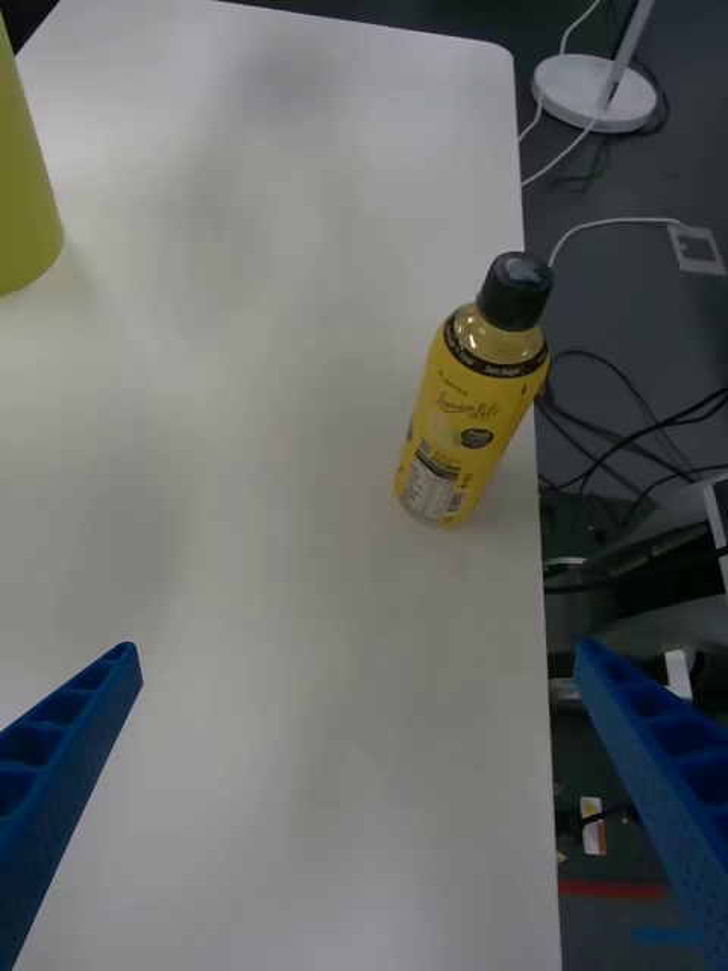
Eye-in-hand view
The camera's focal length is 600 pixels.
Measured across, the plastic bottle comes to 61 millimeters.
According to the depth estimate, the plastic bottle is 307 millimeters from the camera.
